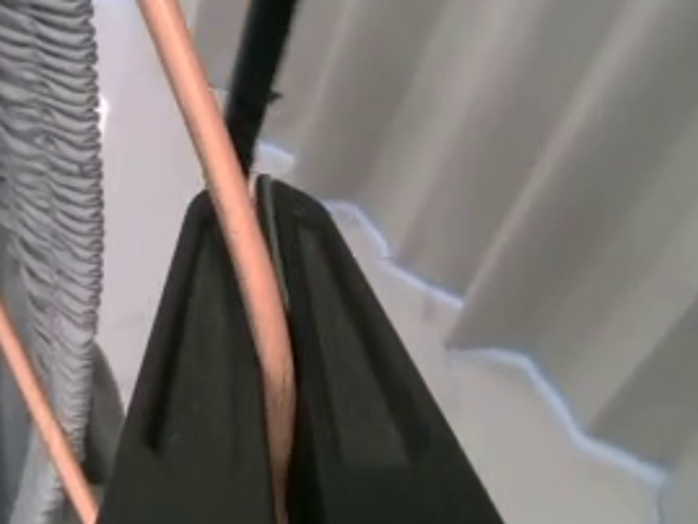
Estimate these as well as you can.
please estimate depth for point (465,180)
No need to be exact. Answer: 1.38 m, roughly.
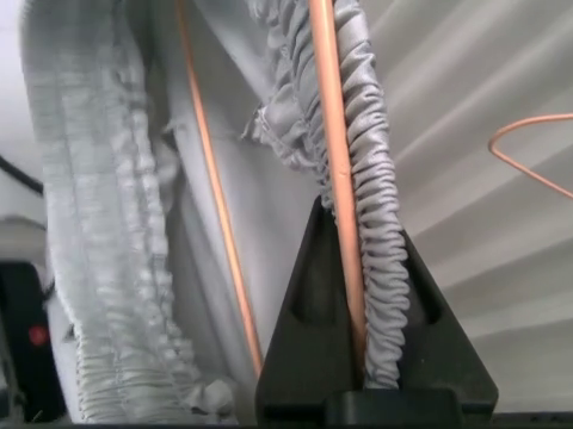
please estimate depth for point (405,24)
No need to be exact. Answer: 1.17 m, roughly.
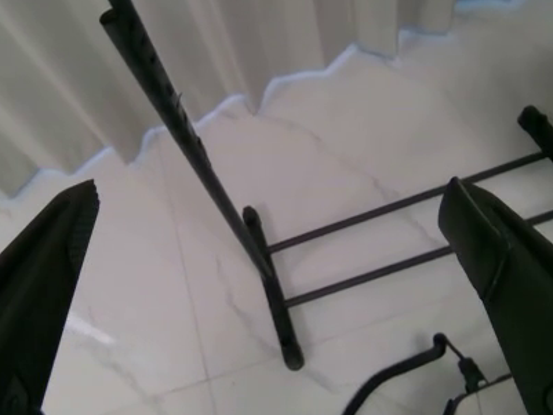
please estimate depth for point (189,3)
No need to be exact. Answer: 1.05 m, roughly.
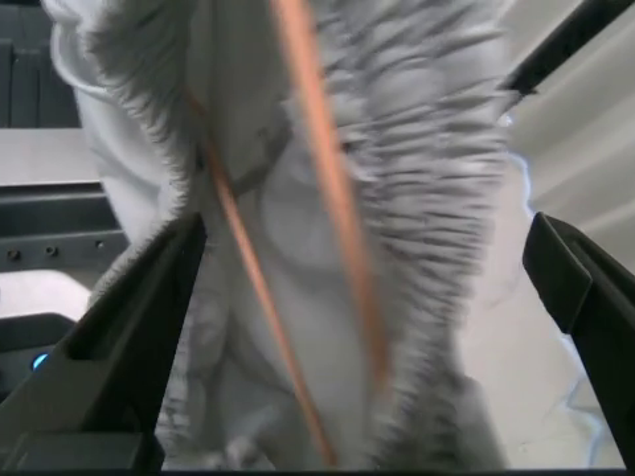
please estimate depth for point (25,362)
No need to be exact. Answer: 0.30 m, roughly.
